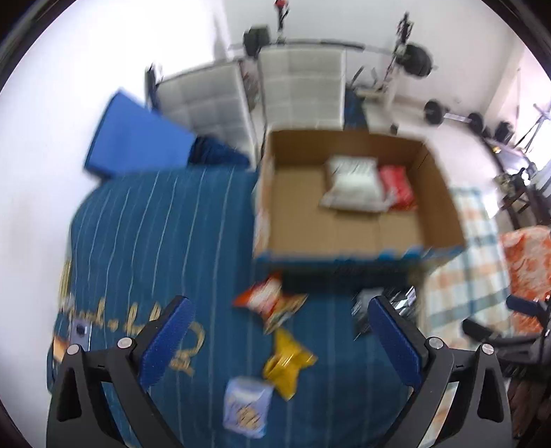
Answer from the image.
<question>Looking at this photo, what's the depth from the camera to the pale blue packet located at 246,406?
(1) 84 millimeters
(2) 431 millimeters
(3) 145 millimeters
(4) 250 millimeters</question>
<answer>(4)</answer>
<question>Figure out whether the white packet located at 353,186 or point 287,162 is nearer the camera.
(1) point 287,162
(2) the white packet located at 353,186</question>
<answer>(2)</answer>
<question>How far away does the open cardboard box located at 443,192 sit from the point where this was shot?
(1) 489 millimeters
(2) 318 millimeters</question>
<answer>(2)</answer>
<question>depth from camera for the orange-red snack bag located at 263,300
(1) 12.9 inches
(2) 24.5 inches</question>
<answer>(1)</answer>
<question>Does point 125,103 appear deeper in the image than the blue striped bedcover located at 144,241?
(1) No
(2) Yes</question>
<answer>(2)</answer>
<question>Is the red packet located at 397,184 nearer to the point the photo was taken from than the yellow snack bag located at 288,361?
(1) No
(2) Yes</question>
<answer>(1)</answer>
